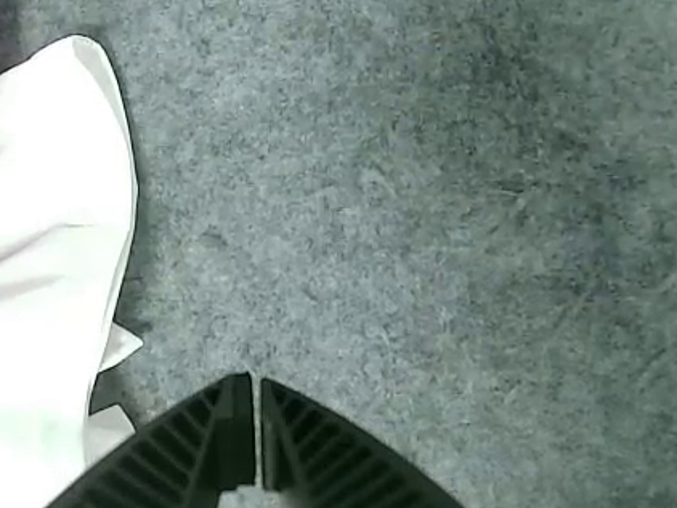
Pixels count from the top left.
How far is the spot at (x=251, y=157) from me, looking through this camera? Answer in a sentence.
The camera sees the spot at (x=251, y=157) at a depth of 0.266 metres.
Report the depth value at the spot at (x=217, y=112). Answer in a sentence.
The z-distance from the camera to the spot at (x=217, y=112) is 0.267 metres.
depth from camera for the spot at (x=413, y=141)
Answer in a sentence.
Looking through the camera, the spot at (x=413, y=141) is about 0.263 metres away.
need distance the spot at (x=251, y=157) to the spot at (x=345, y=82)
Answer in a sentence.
Measured in 3D, the distance from the spot at (x=251, y=157) to the spot at (x=345, y=82) is 0.044 metres.
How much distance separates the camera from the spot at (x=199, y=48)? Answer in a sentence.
The depth of the spot at (x=199, y=48) is 0.266 metres.
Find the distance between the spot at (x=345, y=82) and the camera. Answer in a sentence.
Along the camera's viewing axis, the spot at (x=345, y=82) is 0.264 metres out.
